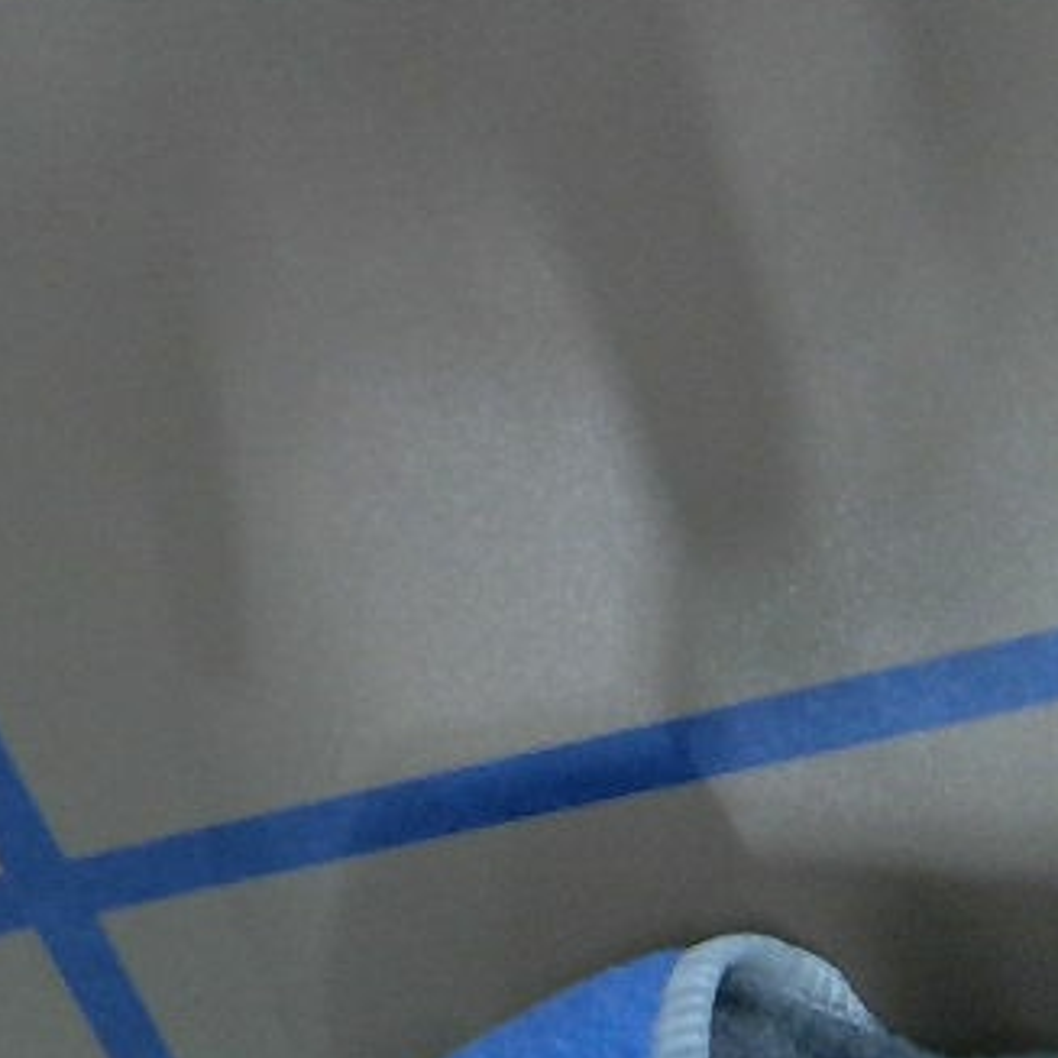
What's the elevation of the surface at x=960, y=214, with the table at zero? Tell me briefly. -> It's 0 centimeters up.
